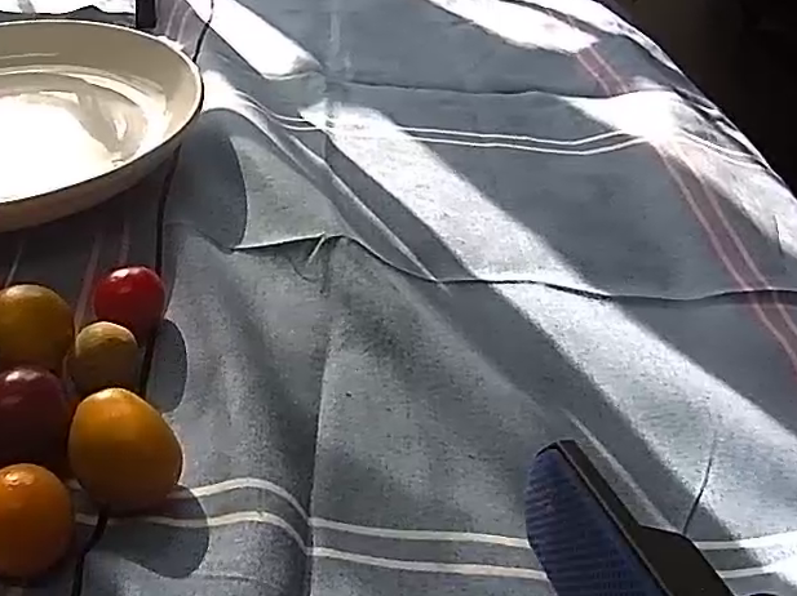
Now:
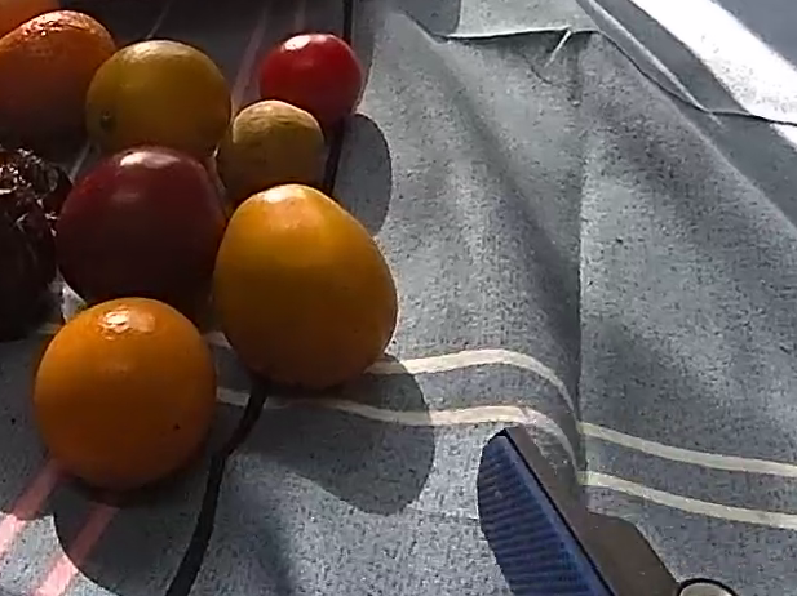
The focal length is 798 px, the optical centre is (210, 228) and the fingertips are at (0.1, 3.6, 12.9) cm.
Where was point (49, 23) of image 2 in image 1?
out of view
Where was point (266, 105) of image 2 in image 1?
[98, 325]
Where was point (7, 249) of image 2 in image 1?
out of view
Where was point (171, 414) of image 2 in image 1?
[48, 530]
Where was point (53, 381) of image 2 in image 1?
out of view
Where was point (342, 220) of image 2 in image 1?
[144, 408]
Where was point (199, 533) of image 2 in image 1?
out of view
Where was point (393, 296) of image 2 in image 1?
[179, 452]
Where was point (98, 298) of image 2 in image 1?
out of view
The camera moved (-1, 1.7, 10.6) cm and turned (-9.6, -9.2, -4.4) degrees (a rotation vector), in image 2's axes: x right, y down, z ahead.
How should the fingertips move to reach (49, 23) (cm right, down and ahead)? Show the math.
Same point in image 1: out of view, so can't triangulate
Estimated depth ≈ 21.9 cm
Right of the camera ≈ -4.6 cm
Down from the camera ≈ -5.8 cm
From the fingertips = (right, down, depth) - fingertips = (-4.6, -5.8, 21.9) - (0.1, 3.6, 12.9) = (-4.7, -9.4, 9.0) cm
Between the fingers? no
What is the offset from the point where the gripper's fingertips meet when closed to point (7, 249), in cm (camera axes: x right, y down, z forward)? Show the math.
Same point in image 1: out of view, so can't triangulate
Estimated depth ≈ 16.5 cm
Right of the camera = (x - centre x) × depth / focal length = (7 - 210) × 16.5 / 798 = -4.2 cm
Down from the camera = (y - centre y) × depth / focal length = (249 - 228) × 16.5 / 798 = 0.4 cm
From the fingertips = (right, down, depth) - fingertips = (-4.2, 0.4, 16.5) - (0.1, 3.6, 12.9) = (-4.3, -3.2, 3.6) cm
Between the fingers? no
